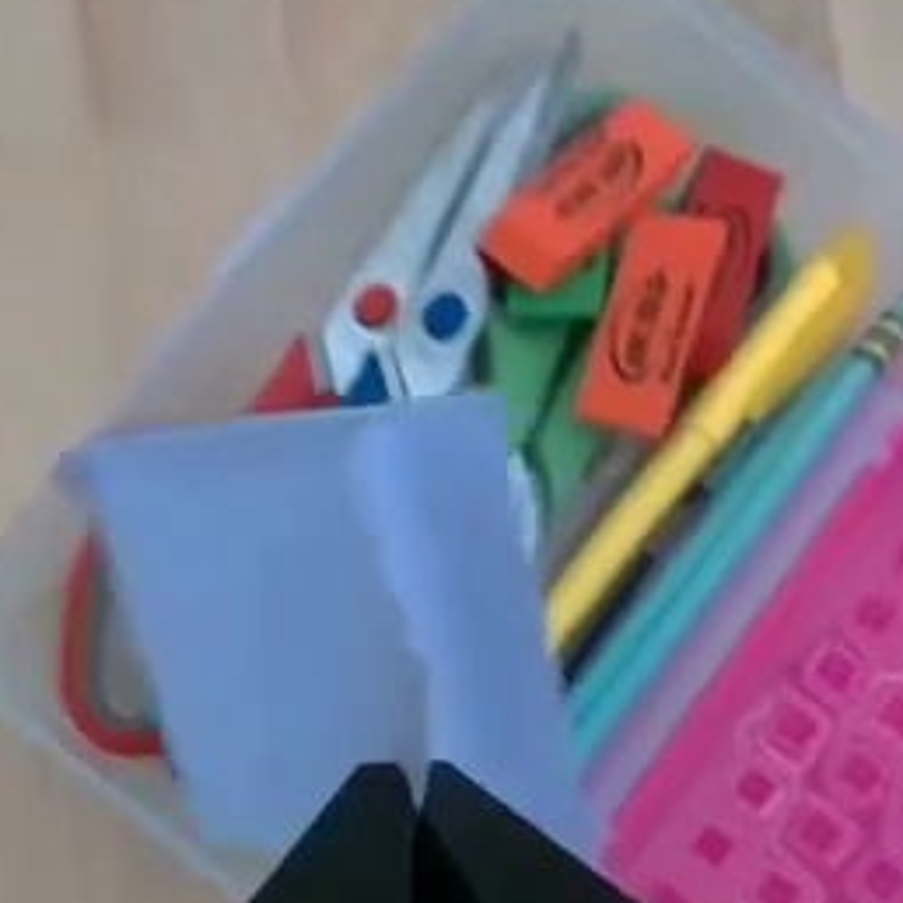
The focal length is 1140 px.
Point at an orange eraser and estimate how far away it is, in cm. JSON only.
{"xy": [614, 166], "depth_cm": 25.1}
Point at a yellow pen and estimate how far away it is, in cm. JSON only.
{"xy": [799, 327], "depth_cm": 25.5}
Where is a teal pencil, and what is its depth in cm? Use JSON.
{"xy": [677, 600], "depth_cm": 25.3}
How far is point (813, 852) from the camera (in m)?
0.258
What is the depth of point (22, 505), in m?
0.260
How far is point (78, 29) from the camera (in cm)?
27.3
